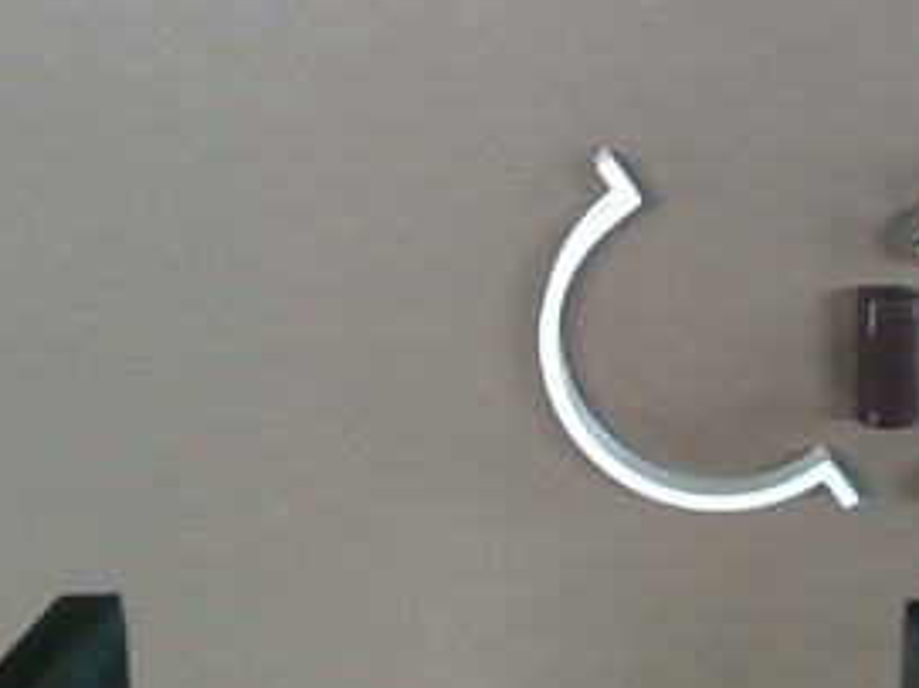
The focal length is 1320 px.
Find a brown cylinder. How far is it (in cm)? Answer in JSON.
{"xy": [883, 384], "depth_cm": 59.6}
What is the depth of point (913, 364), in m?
0.598
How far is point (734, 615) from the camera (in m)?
0.642
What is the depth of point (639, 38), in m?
0.605
